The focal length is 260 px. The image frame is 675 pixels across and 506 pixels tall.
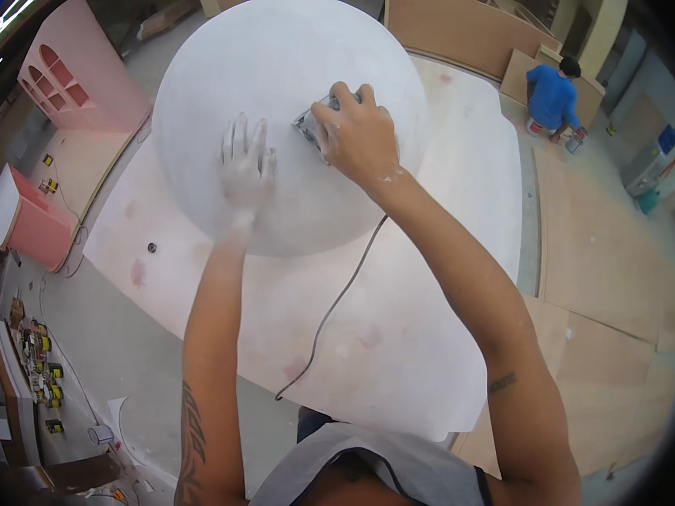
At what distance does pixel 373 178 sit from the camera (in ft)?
0.982

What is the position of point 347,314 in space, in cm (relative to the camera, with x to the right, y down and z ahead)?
(2.6, 15.3, 63.1)

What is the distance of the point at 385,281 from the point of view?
2.054ft

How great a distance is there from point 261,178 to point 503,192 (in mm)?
961

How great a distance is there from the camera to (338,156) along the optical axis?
0.301 metres

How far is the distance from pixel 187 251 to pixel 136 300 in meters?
0.274

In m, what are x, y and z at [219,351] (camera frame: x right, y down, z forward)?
(-0.144, 0.123, 0.280)

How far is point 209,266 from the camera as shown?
0.345 m

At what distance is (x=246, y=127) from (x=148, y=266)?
62.1 centimetres

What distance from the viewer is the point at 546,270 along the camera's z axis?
1407 millimetres

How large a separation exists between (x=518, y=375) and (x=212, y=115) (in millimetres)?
587

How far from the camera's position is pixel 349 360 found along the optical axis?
604 millimetres

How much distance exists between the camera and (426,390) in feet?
1.917

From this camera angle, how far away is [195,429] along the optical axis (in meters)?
0.199

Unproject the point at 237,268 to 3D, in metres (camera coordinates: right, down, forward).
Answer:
(-0.152, 0.025, 0.372)

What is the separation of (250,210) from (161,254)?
1.677 feet

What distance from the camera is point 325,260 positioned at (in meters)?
0.625

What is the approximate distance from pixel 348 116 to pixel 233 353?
33.5 centimetres
